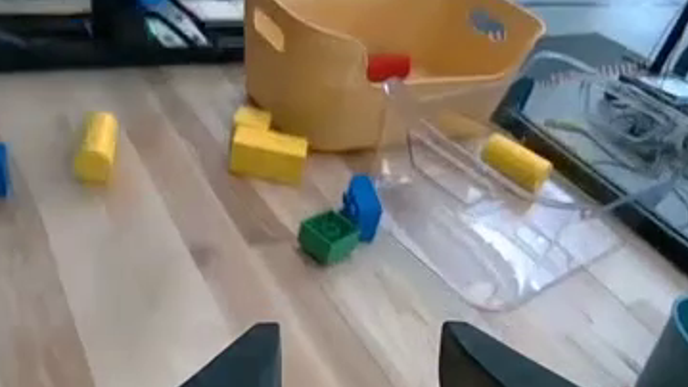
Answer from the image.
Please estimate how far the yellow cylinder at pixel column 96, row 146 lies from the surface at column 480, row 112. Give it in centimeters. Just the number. 37.7
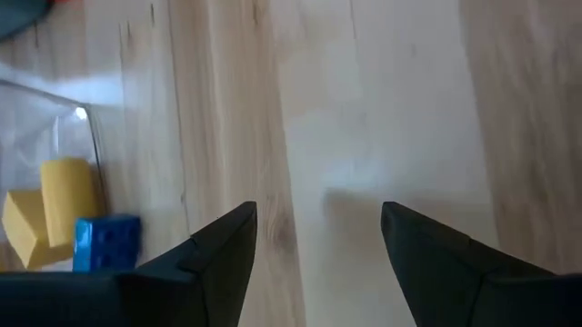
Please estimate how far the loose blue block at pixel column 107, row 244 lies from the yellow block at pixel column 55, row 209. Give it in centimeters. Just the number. 5.6
